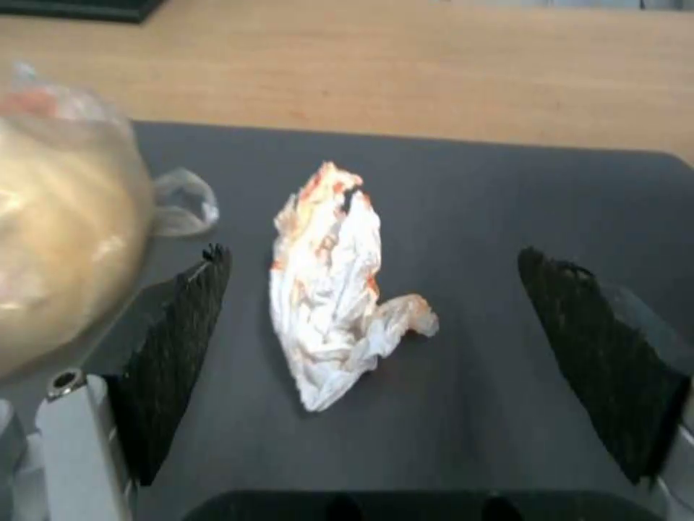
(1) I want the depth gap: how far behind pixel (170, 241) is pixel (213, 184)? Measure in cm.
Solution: 2.6
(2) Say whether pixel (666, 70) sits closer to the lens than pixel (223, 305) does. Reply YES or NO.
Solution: NO
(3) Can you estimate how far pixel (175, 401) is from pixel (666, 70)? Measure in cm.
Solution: 44.8
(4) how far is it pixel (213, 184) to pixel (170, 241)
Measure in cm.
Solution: 3.8
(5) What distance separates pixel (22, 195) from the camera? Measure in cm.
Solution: 11.7
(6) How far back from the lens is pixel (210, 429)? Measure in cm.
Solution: 12.6
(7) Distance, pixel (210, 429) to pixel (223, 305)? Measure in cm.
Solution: 4.3
